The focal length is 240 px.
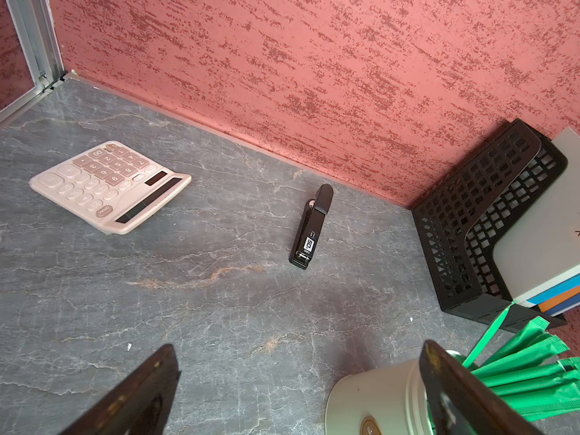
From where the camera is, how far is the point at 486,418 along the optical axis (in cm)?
6.1

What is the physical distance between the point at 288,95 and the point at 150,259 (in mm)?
353

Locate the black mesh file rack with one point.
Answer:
(473, 211)

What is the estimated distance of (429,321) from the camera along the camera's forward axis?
452mm

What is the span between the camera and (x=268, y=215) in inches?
17.07

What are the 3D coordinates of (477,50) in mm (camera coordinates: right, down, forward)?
(310, -258, 390)

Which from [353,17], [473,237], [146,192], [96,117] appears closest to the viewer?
[146,192]

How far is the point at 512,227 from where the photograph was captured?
48.0 centimetres

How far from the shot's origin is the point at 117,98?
439mm

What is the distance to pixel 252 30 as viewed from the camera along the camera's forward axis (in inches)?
15.47

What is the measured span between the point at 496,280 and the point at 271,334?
46.7cm

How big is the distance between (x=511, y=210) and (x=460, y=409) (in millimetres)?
583

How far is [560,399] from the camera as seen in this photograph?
0.179 metres

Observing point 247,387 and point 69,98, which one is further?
point 69,98

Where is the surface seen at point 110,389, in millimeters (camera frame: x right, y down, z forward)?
(-170, 153, 238)

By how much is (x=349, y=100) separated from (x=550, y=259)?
43.5 cm

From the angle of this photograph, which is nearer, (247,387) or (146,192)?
(247,387)

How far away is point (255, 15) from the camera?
1.239ft
